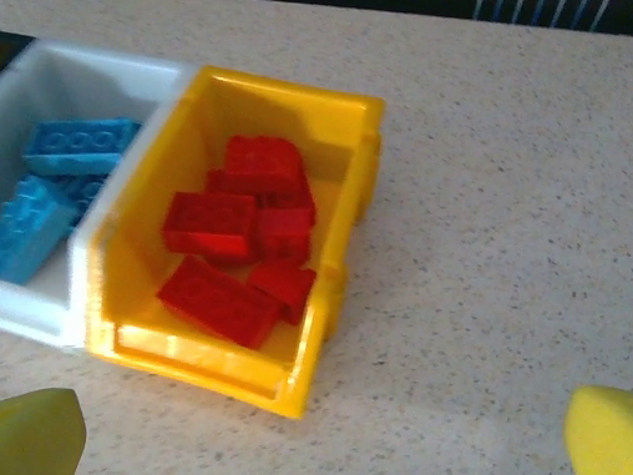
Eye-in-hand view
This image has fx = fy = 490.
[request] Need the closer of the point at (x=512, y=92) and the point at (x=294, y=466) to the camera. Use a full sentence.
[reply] From the camera's viewpoint, the closer of the point at (x=512, y=92) and the point at (x=294, y=466) is the point at (x=294, y=466).
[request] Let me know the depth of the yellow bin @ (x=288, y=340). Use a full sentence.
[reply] The estimated depth of the yellow bin @ (x=288, y=340) from the camera is 11.3 inches.
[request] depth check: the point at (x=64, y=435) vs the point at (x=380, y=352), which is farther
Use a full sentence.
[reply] Given the point at (x=64, y=435) and the point at (x=380, y=352), the farther one from the lens is the point at (x=380, y=352).
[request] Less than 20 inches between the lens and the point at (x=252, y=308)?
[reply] yes
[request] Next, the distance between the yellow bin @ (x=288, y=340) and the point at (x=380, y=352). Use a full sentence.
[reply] The straight-line distance between the yellow bin @ (x=288, y=340) and the point at (x=380, y=352) is 2.1 inches.
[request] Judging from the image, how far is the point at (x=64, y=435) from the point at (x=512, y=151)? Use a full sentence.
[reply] As the crow flies, the point at (x=64, y=435) to the point at (x=512, y=151) is 14.1 inches.
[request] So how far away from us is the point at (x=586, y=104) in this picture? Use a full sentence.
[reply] The camera sees the point at (x=586, y=104) at a depth of 15.7 inches.
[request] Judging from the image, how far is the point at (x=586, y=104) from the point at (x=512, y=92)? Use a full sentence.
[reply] distance from the point at (x=586, y=104) to the point at (x=512, y=92) is roughly 2.3 inches
